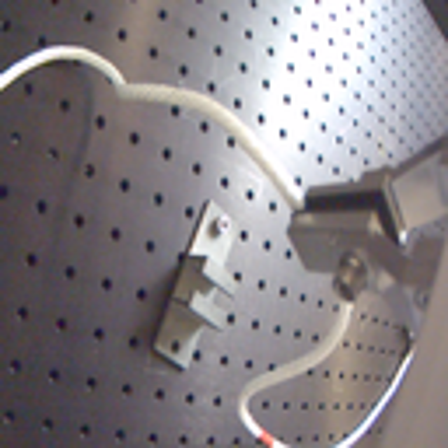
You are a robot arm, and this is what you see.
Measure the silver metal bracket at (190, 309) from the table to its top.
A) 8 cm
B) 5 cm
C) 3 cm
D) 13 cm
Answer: C
